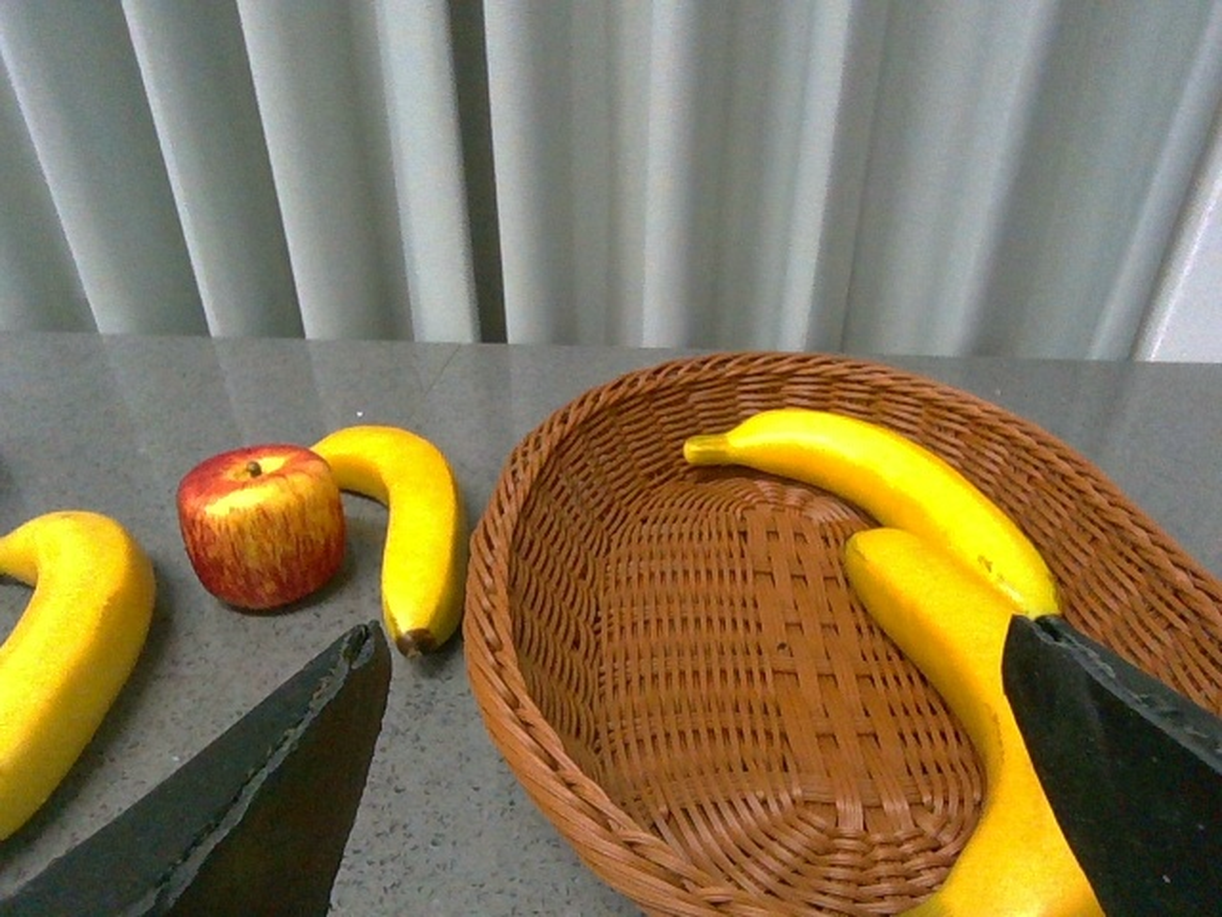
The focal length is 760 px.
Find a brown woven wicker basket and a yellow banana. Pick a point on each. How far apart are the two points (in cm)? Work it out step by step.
Brown woven wicker basket: at (694, 696), depth ≈ 28.9 cm
Yellow banana: at (860, 459), depth ≈ 37.3 cm
Offset across the image ≈ 12.8 cm
Depth offset = 37.3 − 28.9 = 8.4 cm
Total distance = √(offset across the image² + depth offset²) = √(12.8² + 8.4²) = 15.3 cm
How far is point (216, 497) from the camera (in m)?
0.321
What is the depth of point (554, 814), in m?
0.184
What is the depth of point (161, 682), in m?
0.305
